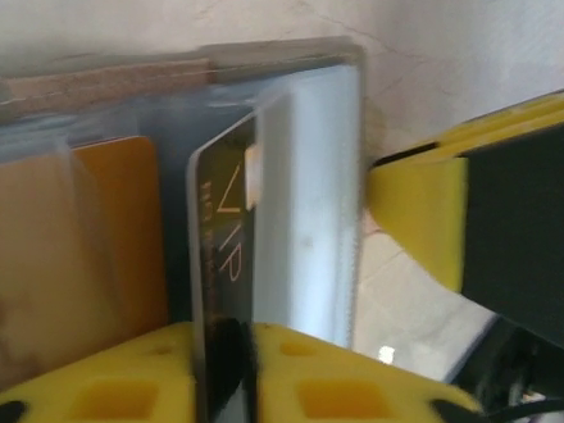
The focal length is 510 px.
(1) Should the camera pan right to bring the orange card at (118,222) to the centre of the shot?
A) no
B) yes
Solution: A
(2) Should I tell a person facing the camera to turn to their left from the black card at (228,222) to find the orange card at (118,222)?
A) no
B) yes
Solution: A
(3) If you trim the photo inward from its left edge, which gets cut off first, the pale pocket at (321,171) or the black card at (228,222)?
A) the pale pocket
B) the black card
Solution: B
